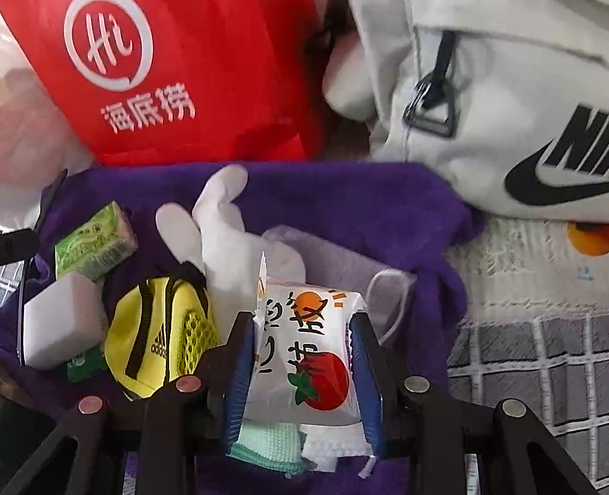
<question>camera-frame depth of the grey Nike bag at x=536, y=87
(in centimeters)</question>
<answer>12.6 cm.</answer>
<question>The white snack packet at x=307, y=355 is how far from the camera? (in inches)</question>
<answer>4.7 in.</answer>
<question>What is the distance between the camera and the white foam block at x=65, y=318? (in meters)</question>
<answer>0.176 m.</answer>
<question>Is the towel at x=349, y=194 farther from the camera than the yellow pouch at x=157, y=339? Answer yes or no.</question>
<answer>Yes.</answer>
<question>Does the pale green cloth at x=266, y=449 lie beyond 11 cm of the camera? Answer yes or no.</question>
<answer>Yes.</answer>
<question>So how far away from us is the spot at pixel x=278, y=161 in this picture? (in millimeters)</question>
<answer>225 mm.</answer>
